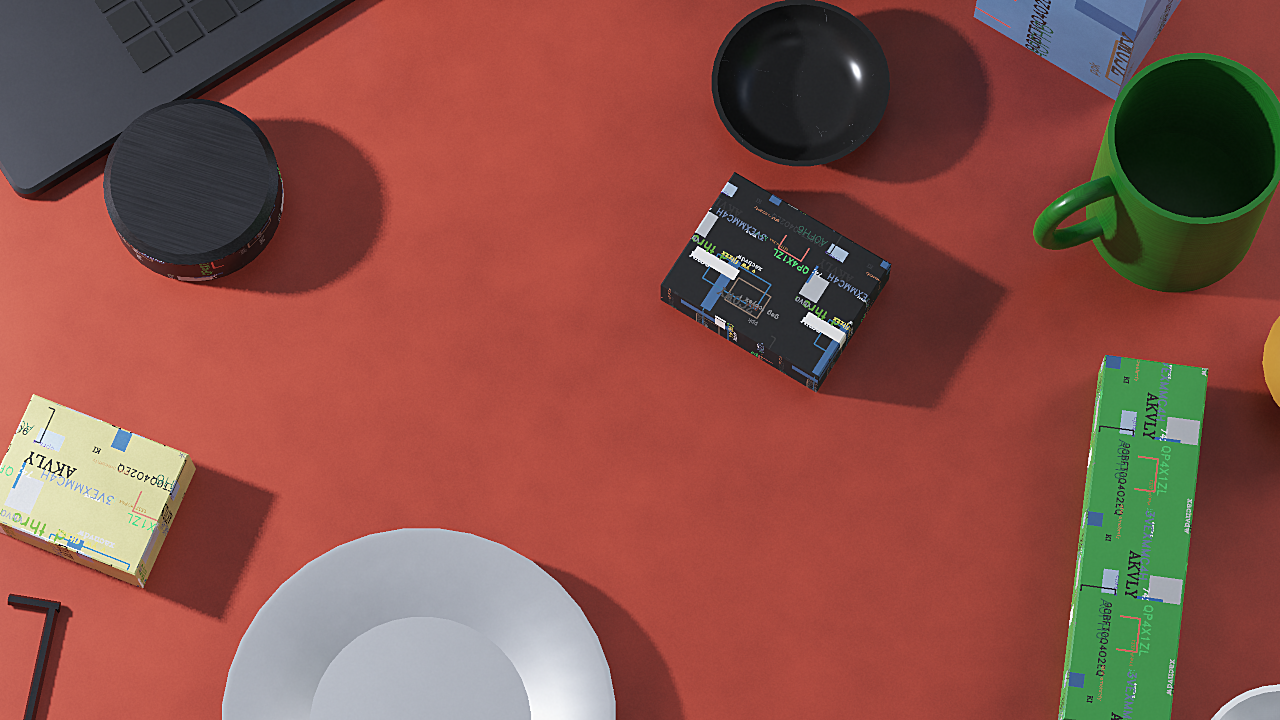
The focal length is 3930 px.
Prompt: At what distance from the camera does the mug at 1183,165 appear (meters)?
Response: Somewhere near 1.93 m.

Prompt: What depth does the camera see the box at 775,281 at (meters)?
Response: 1.89 m or so.

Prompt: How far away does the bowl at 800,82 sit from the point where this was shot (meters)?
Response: The bowl at 800,82 sits about 1.94 m away.

